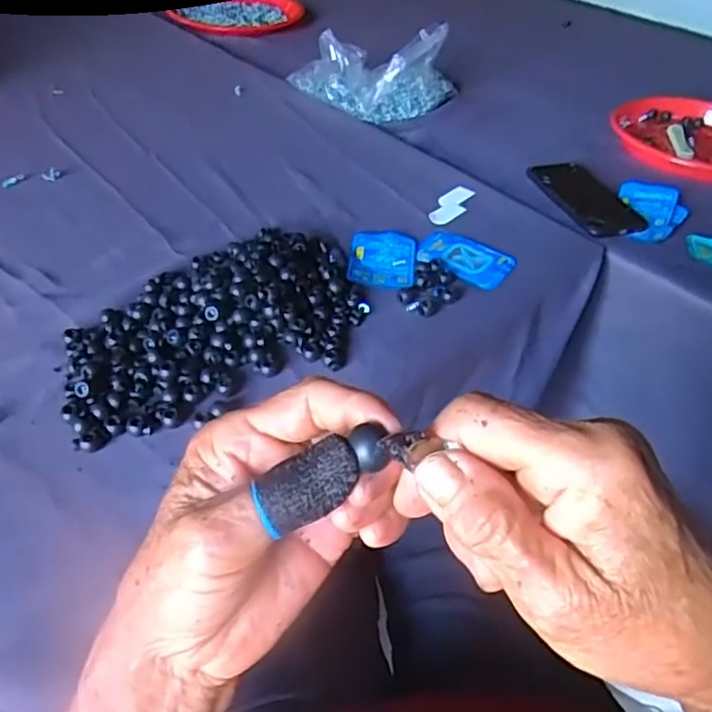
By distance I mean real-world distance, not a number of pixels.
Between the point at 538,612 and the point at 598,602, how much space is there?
1.6 centimetres

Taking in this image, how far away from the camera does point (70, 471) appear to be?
17.83 inches

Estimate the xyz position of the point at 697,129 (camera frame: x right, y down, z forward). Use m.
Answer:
(0.510, -0.338, 0.970)

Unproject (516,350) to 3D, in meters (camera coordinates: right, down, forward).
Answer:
(0.163, -0.006, 0.660)

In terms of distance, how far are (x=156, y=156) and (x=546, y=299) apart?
50.5 cm

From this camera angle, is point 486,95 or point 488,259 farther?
point 486,95

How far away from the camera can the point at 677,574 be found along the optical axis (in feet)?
0.580

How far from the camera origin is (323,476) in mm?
202

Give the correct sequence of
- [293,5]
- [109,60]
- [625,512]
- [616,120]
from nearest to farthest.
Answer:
[625,512], [616,120], [109,60], [293,5]

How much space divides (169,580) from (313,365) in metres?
0.345

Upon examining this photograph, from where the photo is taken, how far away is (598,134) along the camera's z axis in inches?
36.96

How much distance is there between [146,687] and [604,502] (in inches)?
6.36

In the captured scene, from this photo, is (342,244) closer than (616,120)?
Yes

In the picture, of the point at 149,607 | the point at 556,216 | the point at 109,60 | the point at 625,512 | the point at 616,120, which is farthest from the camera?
the point at 109,60

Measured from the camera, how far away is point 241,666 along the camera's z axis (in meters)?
0.225

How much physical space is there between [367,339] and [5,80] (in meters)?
0.800

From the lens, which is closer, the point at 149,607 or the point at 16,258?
the point at 149,607

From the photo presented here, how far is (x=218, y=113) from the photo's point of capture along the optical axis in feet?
2.980

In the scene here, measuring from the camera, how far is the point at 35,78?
1.003 meters

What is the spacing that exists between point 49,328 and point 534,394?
48.6cm

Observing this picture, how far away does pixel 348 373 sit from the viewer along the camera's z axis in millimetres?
543

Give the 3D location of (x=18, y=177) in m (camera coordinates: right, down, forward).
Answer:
(-0.393, -0.208, 0.756)

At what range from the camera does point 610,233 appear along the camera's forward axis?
2.369ft
